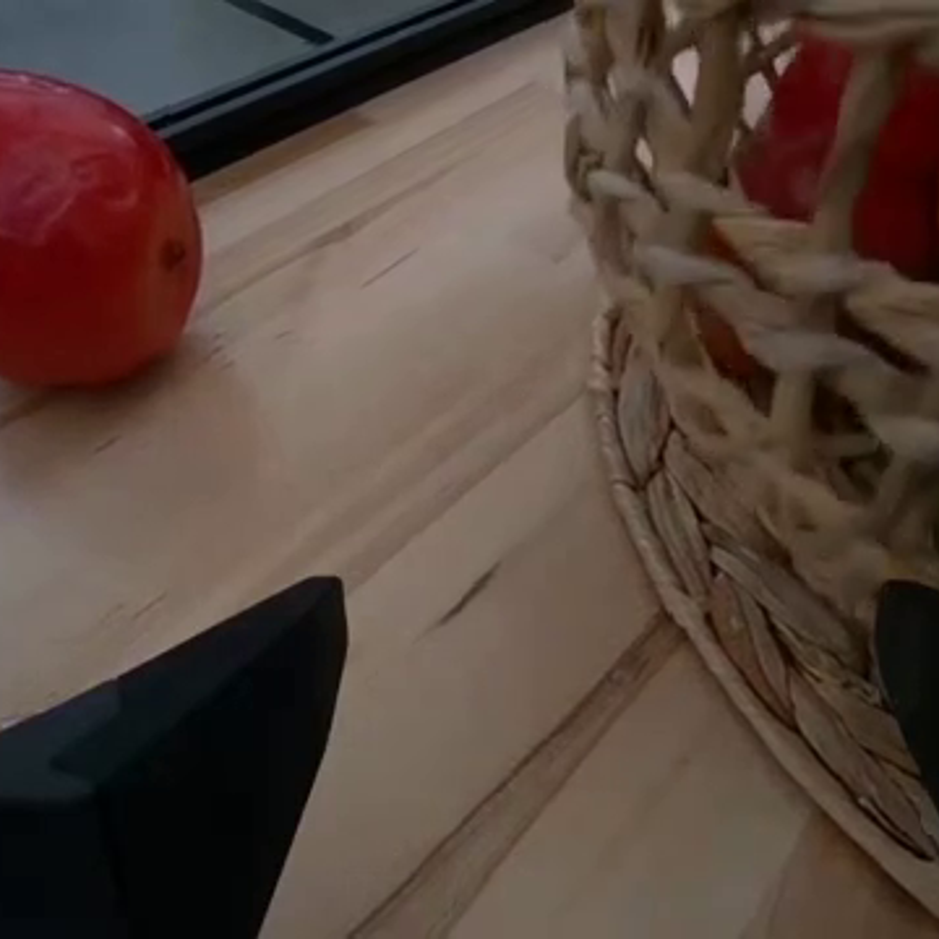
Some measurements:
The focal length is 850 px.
Report the distance the wicker basket @ (786, 622) lies ahead of the fingertips along the gripper's heading.
A) 11cm B) 7cm
Answer: B
Where's the wicker basket @ (786, 622) relative to the claw, left or right?
A) left B) right
Answer: B
